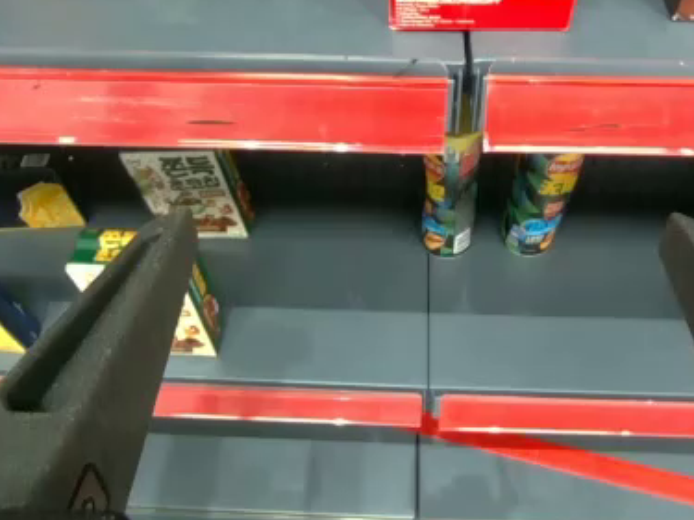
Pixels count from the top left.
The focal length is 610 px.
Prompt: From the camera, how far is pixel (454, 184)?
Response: approximately 0.609 metres

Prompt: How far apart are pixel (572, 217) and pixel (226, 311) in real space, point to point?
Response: approximately 0.427 metres

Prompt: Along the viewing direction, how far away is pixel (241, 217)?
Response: approximately 0.717 metres

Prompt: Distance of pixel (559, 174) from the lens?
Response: approximately 0.593 metres

